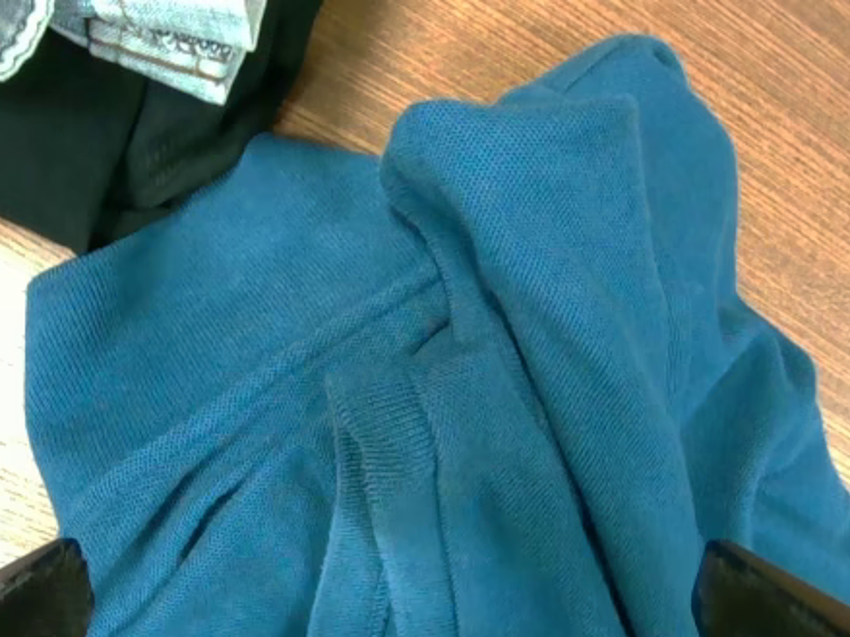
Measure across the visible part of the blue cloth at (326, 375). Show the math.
True size ≈ 24.2 cm
Opposite edges: (27, 385), (809, 361)
Size in the image = √((809 − 27)² + (385 − 361)²) = 782 px
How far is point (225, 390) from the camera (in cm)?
17.2
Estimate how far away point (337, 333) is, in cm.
17.8
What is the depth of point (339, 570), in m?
0.153
